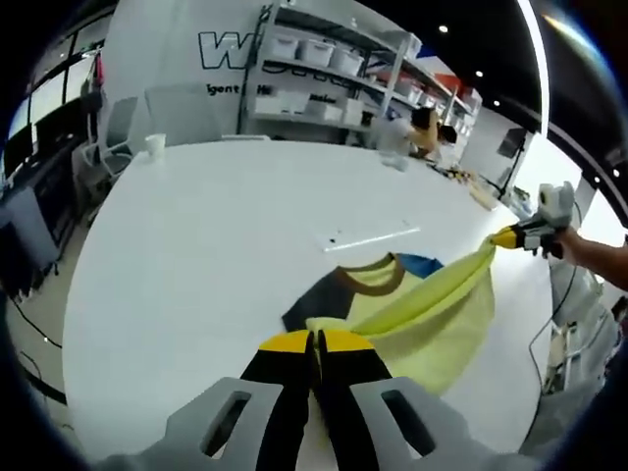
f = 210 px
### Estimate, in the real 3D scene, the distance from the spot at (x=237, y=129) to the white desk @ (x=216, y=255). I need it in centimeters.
I'd say 226.1 centimeters.

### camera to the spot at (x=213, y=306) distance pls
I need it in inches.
Somewhere near 8.6 inches.

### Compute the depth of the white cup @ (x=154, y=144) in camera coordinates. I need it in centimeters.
42.0 centimeters, roughly.

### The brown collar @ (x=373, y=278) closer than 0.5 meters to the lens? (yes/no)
Yes.

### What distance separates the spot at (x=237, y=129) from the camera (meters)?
Close to 2.019 meters.

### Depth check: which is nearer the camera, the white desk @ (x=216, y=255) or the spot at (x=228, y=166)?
The white desk @ (x=216, y=255) is the nearer one.

